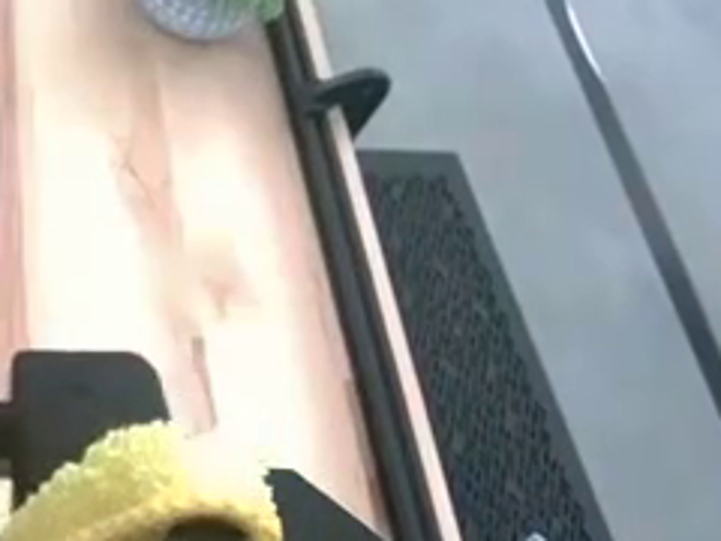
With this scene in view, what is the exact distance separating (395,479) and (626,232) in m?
1.772

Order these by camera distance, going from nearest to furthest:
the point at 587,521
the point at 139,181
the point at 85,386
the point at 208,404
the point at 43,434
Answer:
1. the point at 43,434
2. the point at 85,386
3. the point at 208,404
4. the point at 139,181
5. the point at 587,521

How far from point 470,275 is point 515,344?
0.288 feet

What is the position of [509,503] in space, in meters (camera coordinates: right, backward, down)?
(0.133, -0.950, 0.218)

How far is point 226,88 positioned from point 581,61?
1958mm

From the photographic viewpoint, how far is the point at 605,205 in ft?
7.458

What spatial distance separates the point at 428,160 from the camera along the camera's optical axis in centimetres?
114.8

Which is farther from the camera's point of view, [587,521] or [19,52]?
[587,521]

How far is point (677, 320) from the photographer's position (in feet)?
7.150

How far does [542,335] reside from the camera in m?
1.973

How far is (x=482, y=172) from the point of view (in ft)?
7.040

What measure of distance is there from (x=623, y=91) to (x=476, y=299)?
159.4 cm

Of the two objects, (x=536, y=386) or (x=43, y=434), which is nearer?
(x=43, y=434)

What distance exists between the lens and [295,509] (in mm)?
94

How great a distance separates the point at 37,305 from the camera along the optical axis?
0.528 metres

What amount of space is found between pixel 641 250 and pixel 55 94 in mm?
1810

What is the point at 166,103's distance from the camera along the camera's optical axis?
653 millimetres

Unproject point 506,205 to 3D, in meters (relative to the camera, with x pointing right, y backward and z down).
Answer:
(0.281, -2.122, -0.128)

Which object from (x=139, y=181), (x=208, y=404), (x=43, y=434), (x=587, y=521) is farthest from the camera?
(x=587, y=521)

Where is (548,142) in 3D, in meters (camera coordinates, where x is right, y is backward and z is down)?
(0.391, -2.303, -0.275)

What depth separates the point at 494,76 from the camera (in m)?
2.341

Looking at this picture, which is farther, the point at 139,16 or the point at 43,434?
the point at 139,16

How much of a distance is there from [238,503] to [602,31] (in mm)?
2673
